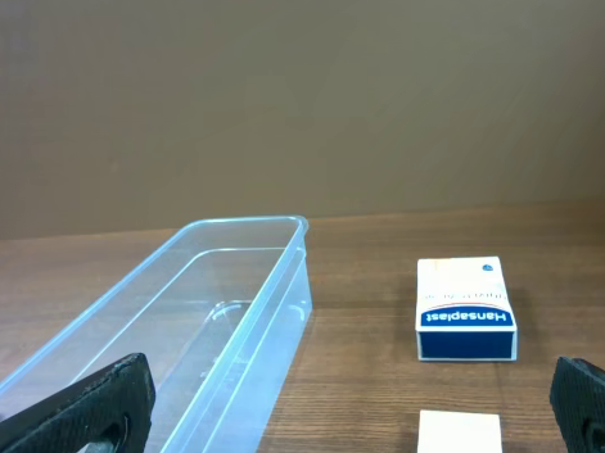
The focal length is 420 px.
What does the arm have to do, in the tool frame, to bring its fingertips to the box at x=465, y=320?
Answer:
3.2 in to the right / 5.5 in down / 8.0 in forward
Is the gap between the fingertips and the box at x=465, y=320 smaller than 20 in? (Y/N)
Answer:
Y
